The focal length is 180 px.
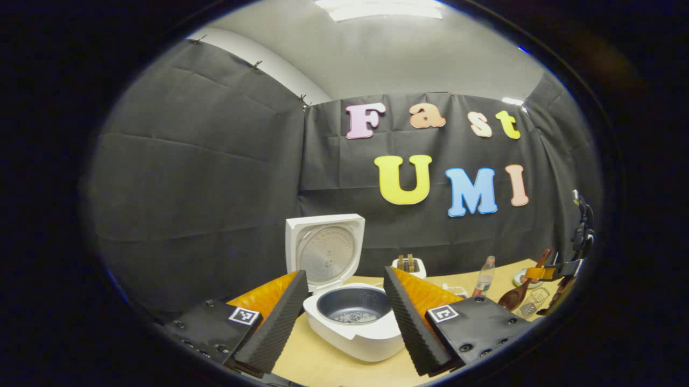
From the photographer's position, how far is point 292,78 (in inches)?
82.92

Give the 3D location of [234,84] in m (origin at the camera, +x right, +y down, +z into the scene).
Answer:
(-0.650, -0.756, 0.646)

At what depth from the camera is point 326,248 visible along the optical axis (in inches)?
19.55

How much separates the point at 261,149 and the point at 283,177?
0.889ft

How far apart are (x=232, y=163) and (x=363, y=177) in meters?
0.782

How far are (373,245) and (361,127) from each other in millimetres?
936

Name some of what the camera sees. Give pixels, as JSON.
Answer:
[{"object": "bottle", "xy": [484, 277]}, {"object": "rice cooker", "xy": [352, 322]}]

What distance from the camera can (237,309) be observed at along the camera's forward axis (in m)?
0.063

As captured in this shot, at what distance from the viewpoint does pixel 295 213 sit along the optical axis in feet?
3.867

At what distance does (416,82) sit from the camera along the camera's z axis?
83.28 inches

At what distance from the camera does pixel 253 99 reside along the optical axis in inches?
32.03

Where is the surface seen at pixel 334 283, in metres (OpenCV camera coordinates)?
(-0.035, 0.345, 0.527)

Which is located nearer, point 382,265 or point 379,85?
point 382,265

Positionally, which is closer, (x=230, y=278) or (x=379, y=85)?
(x=230, y=278)

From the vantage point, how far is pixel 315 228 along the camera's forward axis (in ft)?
1.477

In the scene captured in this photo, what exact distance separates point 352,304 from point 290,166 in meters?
1.044

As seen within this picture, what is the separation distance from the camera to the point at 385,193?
1.020 m

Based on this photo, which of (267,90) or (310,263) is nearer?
(310,263)
